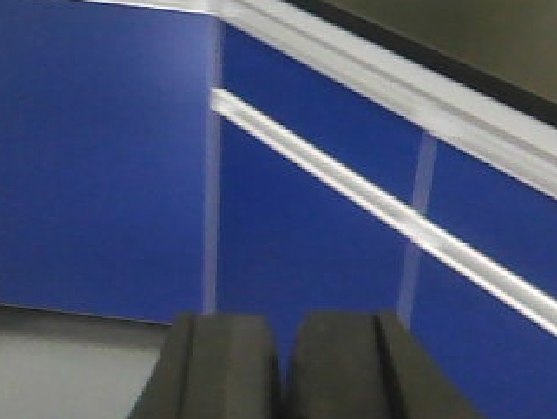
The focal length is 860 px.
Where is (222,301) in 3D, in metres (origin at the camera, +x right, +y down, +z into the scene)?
(-0.091, 0.149, 1.405)

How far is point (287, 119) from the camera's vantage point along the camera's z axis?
1.116 m

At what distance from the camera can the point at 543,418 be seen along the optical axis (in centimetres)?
94.4

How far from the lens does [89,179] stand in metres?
1.325

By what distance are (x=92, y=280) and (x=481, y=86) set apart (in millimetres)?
832

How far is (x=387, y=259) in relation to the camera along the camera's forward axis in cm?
104.8

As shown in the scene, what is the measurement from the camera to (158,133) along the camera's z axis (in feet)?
4.136

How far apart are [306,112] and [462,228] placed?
0.261m

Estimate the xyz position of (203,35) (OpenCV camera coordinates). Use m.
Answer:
(-0.104, -0.240, 1.167)

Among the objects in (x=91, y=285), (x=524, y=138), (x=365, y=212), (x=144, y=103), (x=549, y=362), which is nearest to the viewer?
(x=524, y=138)

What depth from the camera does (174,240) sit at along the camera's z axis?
4.472 ft

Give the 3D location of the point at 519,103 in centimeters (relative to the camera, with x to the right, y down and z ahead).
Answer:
(22.3, -9.8, 78.5)

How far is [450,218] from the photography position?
948 millimetres

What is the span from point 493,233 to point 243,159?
43.0 cm

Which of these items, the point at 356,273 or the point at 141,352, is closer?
the point at 356,273

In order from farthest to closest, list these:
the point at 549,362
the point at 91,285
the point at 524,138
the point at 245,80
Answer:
the point at 91,285 → the point at 245,80 → the point at 549,362 → the point at 524,138

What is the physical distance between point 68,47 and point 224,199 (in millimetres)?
318

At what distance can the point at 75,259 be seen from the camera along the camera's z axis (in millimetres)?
1417

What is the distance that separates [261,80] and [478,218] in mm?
367

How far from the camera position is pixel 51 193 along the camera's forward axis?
1.350 metres

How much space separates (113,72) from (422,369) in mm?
1164

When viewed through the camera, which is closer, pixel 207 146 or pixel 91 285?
pixel 207 146

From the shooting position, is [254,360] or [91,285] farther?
[91,285]
